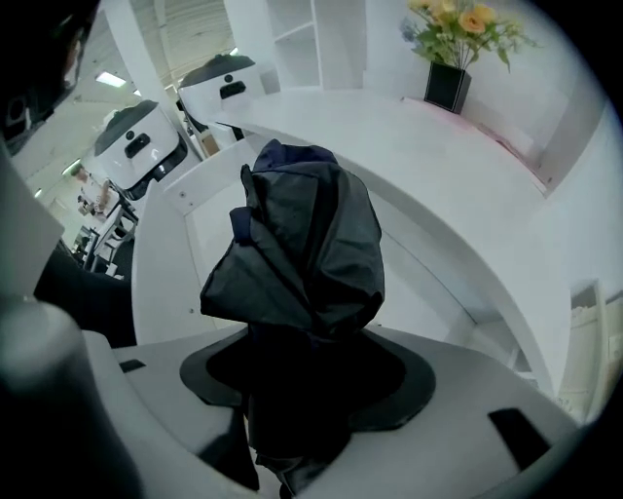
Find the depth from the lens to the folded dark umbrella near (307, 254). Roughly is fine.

79 mm

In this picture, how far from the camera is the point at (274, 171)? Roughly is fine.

87 mm

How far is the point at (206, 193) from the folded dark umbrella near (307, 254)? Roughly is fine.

359 mm

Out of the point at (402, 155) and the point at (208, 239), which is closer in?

the point at (402, 155)

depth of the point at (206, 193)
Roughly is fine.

300 mm

